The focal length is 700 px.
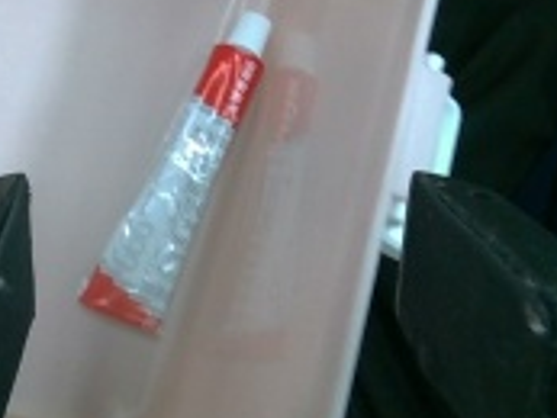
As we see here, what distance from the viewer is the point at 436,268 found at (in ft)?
0.318

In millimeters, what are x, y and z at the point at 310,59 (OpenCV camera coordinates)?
(10, -51, 239)

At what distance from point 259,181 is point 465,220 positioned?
0.169 metres

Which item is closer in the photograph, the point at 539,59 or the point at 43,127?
the point at 43,127

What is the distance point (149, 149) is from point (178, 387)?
91 millimetres

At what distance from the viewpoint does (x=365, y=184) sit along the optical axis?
0.170 metres

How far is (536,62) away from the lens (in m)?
0.397

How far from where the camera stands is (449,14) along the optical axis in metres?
0.396

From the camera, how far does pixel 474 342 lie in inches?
3.49

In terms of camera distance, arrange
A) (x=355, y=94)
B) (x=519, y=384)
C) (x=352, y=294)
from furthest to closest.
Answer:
(x=355, y=94), (x=352, y=294), (x=519, y=384)

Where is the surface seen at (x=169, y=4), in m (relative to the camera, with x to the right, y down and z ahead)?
(-0.045, -0.083, 0.278)

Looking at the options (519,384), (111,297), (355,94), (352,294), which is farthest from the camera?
(111,297)

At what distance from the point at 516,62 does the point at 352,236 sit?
261 millimetres

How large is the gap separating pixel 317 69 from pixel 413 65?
65 mm

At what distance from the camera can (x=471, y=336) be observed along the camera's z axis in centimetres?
8.9

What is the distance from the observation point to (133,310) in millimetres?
251

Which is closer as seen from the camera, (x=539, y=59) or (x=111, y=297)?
(x=111, y=297)

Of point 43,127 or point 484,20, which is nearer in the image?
point 43,127

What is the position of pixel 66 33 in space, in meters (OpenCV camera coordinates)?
(-0.082, -0.068, 0.260)

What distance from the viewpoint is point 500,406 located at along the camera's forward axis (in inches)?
3.29

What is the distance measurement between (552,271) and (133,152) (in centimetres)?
20.7

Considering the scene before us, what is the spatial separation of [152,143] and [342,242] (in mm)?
120

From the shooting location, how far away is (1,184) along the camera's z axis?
91 mm
